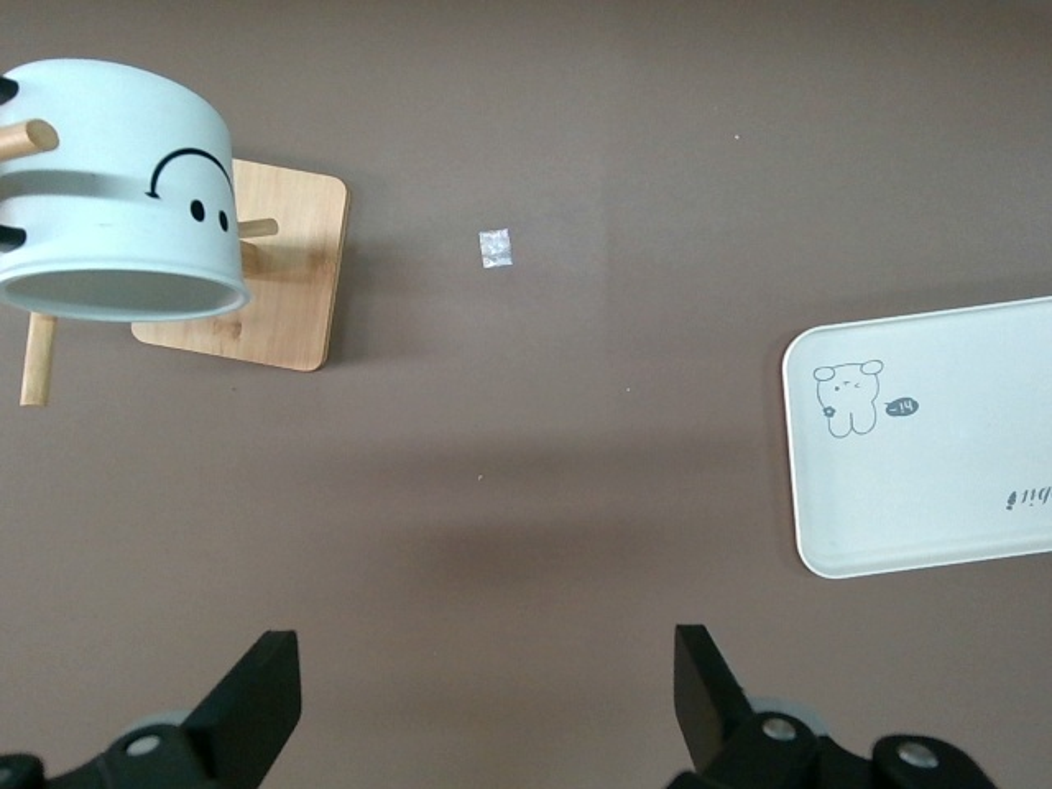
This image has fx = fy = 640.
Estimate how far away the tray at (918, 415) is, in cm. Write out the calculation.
Actual span: about 22.0 cm
Opposite edges: (911, 316), (942, 564)
Span in pixels = sqrt((942 - 911)^2 + (564 - 316)^2) = 250 px
Depth = focal length * actual span / span in pixels = 640 * 22.0 / 250 = 56.3 cm
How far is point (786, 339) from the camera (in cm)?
53.6
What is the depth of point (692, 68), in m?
0.512
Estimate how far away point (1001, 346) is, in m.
0.535
